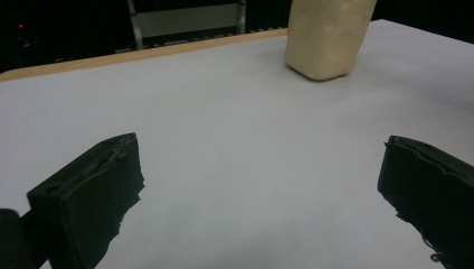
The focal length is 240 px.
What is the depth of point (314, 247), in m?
0.158
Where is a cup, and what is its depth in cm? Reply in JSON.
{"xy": [326, 36], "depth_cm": 29.5}
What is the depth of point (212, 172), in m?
0.207
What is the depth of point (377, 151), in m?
0.231
